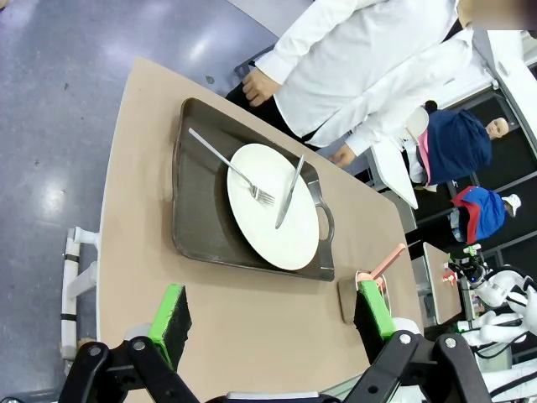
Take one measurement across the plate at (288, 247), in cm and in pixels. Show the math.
True size ≈ 25.1 cm
Opposite edges: (243, 147), (303, 266)
Size in pixels = √((303 − 243)² + (266 − 147)²) = 133 px
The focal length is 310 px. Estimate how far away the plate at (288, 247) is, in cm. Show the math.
Distance from the camera = focal length × true size / size in pixels = 310 × 25.1 / 133 = 58.5 cm
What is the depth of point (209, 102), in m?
0.569
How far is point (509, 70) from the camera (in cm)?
299.8
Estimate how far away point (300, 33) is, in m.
0.619
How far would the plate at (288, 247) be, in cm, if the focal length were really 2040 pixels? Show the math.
Distance from the camera = focal length × true size / size in pixels = 2040 × 25.1 / 133 = 385.0 cm
